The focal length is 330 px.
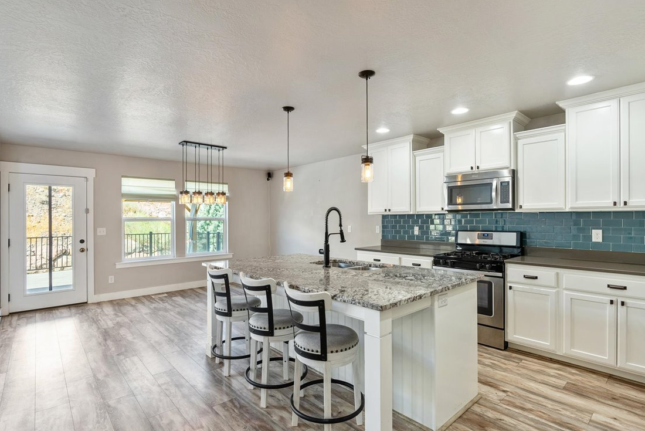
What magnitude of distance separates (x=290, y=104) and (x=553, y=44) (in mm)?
2023

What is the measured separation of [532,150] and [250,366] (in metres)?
3.34

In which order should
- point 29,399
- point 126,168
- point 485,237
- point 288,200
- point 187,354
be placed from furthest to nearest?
point 288,200
point 126,168
point 485,237
point 187,354
point 29,399

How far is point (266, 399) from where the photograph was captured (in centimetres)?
239

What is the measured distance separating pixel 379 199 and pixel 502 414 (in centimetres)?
297

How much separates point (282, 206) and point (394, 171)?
3.10 metres

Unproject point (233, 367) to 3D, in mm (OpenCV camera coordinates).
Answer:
(-800, 1364, 2941)

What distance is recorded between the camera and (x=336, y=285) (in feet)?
6.93

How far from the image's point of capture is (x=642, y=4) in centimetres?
169

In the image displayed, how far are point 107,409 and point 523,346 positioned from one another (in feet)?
11.8

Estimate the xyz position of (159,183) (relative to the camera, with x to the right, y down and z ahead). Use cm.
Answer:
(-288, -57, 587)

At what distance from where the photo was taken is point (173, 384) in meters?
2.65

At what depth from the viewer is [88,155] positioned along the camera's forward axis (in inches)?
205

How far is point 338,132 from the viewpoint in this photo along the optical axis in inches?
161

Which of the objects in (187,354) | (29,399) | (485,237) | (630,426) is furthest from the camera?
(485,237)

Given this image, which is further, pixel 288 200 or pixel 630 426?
pixel 288 200

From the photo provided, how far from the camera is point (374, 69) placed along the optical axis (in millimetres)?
2411

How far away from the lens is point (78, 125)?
12.1ft

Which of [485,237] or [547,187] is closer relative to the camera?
[547,187]

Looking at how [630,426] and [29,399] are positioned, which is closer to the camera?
[630,426]

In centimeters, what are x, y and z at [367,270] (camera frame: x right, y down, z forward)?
(38, 46, 277)

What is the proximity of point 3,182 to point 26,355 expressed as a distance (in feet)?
8.69

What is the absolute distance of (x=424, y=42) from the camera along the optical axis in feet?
6.75
